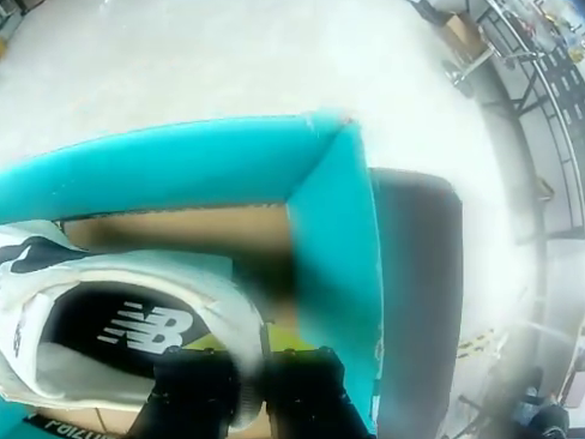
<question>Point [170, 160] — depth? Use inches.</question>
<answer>~5 inches</answer>
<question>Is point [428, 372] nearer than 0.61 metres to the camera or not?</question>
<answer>Yes</answer>
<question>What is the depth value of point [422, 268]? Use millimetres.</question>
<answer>~284 millimetres</answer>
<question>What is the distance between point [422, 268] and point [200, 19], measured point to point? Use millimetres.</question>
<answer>~468 millimetres</answer>
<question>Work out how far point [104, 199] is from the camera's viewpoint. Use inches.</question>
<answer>~6 inches</answer>
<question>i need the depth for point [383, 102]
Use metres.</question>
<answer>~0.31 metres</answer>
